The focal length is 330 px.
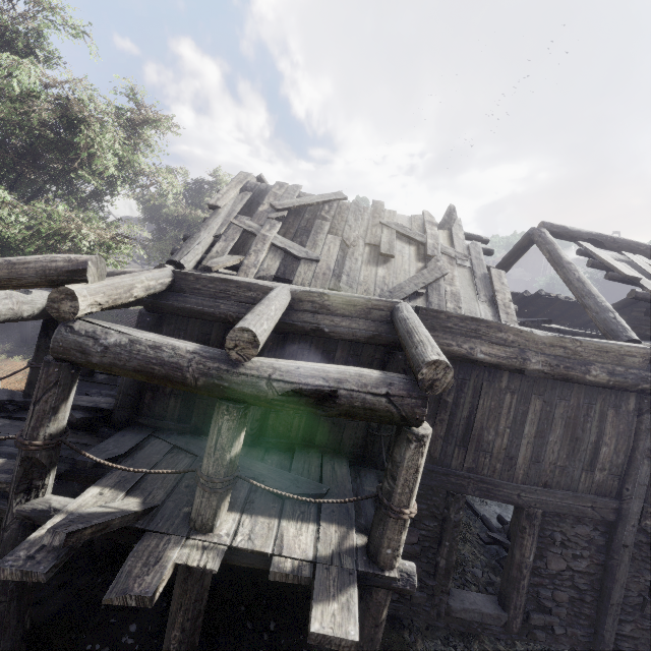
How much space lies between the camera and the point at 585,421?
6.06 m

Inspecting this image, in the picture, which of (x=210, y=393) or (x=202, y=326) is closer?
(x=210, y=393)

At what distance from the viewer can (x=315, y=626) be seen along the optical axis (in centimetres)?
324

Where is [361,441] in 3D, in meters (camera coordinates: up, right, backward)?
(-2.21, 0.68, -6.17)

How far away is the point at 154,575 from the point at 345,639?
207 centimetres

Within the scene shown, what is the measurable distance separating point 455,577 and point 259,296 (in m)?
8.62

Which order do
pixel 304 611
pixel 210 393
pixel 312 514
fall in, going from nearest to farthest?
pixel 210 393 → pixel 312 514 → pixel 304 611

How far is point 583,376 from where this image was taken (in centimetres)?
591

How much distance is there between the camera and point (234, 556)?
403 cm

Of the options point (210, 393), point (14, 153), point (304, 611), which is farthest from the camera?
point (14, 153)

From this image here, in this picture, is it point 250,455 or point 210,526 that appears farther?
point 250,455

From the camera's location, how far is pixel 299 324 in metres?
5.94

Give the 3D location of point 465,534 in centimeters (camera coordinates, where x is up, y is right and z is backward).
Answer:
(-633, 424, -986)

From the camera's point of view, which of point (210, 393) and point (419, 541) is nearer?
point (210, 393)

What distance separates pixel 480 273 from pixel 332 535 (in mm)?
6762

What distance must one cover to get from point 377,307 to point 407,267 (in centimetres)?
250

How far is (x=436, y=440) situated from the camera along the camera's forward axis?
6098 millimetres

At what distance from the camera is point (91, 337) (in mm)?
3910

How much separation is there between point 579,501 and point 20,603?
29.2 feet

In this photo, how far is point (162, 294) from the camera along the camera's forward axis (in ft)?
19.8

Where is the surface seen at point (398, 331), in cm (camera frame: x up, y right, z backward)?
(-9, 112, -502)

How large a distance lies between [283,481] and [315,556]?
1.31 m

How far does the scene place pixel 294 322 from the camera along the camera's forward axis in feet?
19.5
